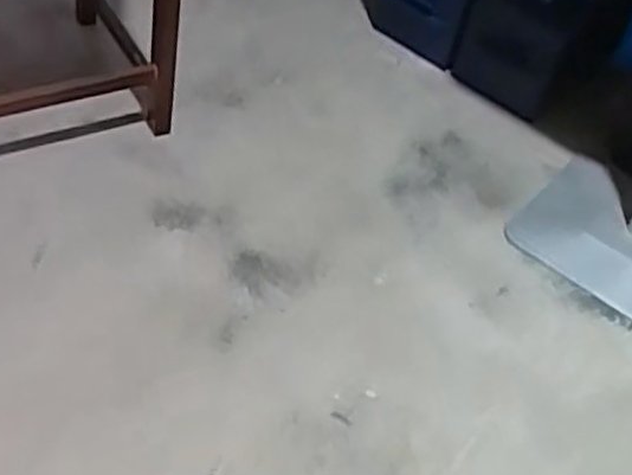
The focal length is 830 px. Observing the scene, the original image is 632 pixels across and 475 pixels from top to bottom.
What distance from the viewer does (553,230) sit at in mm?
1305

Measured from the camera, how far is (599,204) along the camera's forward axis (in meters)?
1.341

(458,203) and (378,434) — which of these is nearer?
(378,434)

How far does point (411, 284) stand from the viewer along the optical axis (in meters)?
1.198

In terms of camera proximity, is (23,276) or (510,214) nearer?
(23,276)

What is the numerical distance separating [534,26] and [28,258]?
915mm

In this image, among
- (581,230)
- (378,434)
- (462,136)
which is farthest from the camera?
(462,136)

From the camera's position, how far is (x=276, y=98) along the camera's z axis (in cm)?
150.7

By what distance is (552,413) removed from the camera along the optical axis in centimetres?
107.3

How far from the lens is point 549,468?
39.98 inches

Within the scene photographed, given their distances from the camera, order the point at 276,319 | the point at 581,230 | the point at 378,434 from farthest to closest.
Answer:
the point at 581,230
the point at 276,319
the point at 378,434

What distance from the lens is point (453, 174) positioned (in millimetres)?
1416

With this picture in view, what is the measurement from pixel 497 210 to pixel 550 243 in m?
0.111

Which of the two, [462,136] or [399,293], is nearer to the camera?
[399,293]

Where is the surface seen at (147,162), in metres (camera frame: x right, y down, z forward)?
(-0.272, -0.121, 1.336)

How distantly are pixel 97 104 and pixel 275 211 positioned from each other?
330 mm

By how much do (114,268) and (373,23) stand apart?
0.830 metres

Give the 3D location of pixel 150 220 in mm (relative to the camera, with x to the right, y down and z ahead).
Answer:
(-243, -25, 1221)

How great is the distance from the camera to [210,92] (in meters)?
1.476

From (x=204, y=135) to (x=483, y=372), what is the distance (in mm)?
612

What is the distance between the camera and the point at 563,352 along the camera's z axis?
115.1cm

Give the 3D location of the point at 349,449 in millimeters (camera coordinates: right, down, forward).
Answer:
(40, 254, 1008)

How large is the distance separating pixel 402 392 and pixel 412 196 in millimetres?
410
